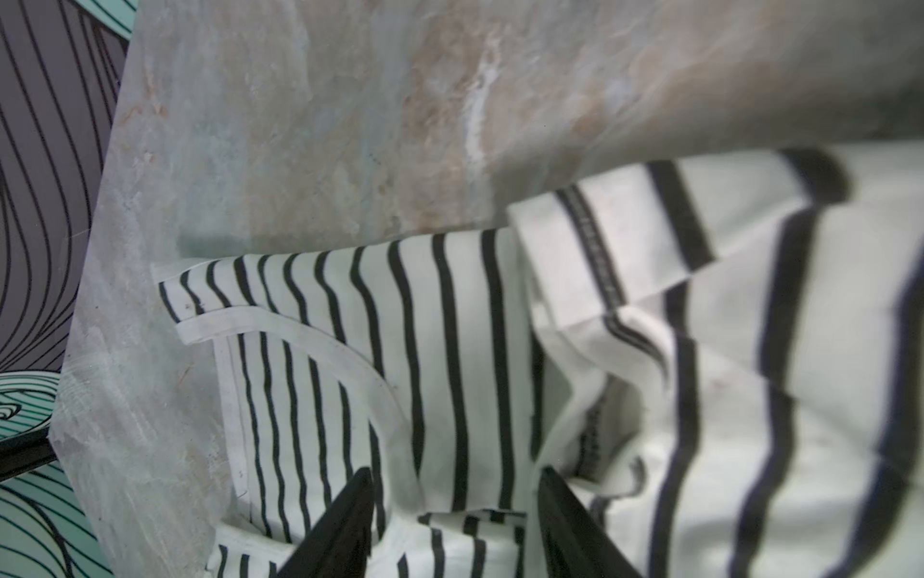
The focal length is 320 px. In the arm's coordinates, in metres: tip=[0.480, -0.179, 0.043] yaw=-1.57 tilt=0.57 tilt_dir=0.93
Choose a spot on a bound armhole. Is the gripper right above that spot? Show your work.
Bound armhole: pixel (320, 345)
Going straight down, the gripper lands at: (490, 430)
Error right in the picture: about -0.081 m
Error up in the picture: about 0.020 m
Picture right, in the arm's axes = (cos(yaw), sin(yaw)) = (cos(-1.57), sin(-1.57)) = (0.001, -1.000)
Picture up, in the arm's axes = (-sin(yaw), cos(yaw)) = (1.000, 0.001)
Move = error right * picture right + error up * picture up = -0.081 * (0.001, -1.000) + 0.020 * (1.000, 0.001) = (0.020, 0.081) m
Target = tip + move = (0.480, -0.179) + (0.020, 0.081) = (0.500, -0.098) m
Length of the move = sqrt(0.020^2 + 0.081^2) = 0.083 m
Lined up (within 0.02 m)? 0.083 >= 0.02, so no
